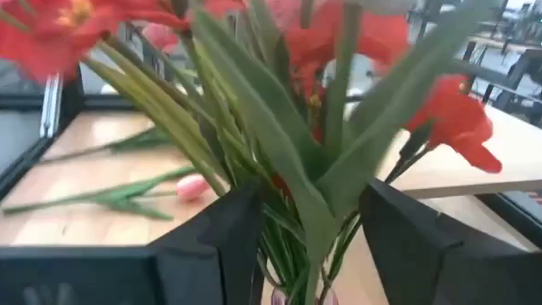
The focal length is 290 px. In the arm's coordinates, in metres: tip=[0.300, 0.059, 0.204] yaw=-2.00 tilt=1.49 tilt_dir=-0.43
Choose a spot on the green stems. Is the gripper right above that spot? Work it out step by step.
Green stems: pixel (307, 174)
Where the gripper would land: (312, 189)
Error right in the picture ≈ -0.003 m
Error up in the picture ≈ -0.009 m, after correcting for the viewing angle (in raw pixels, the point is above the landing spot)
Picture right, in the arm's axes = (cos(yaw), sin(yaw)) = (cos(-2.00), sin(-2.00)) = (-0.416, -0.909)
Picture up, in the arm's axes = (-sin(yaw), cos(yaw)) = (0.909, -0.416)
Move = error right * picture right + error up * picture up = -0.003 * (-0.416, -0.909) + (-0.009) * (0.909, -0.416) = (-0.007, 0.006) m
New position = tip + move = (0.300, 0.059) + (-0.007, 0.006) = (0.293, 0.065) m
Length of the move = sqrt((-0.007)^2 + 0.006^2) = 0.009 m
Lined up (within 0.02 m)? 0.009 < 0.02, so yes
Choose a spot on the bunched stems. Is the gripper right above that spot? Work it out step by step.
Bunched stems: pixel (322, 196)
Where the gripper would land: (312, 189)
Error right in the picture ≈ 0.002 m
Error up in the picture ≈ -0.010 m
Picture right, in the arm's axes = (cos(yaw), sin(yaw)) = (cos(-2.00), sin(-2.00)) = (-0.416, -0.909)
Picture up, in the arm's axes = (-sin(yaw), cos(yaw)) = (0.909, -0.416)
Move = error right * picture right + error up * picture up = 0.002 * (-0.416, -0.909) + (-0.010) * (0.909, -0.416) = (-0.010, 0.002) m
New position = tip + move = (0.300, 0.059) + (-0.010, 0.002) = (0.290, 0.061) m
Length of the move = sqrt((-0.010)^2 + 0.002^2) = 0.010 m
Lined up (within 0.02 m)? 0.010 < 0.02, so yes
